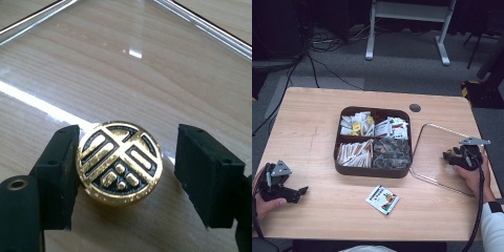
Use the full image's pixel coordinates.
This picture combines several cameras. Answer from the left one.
A grasp on the round gold-and-black knob at pixel x=118, y=162 requires a jaw opening of about 0.030 metres.
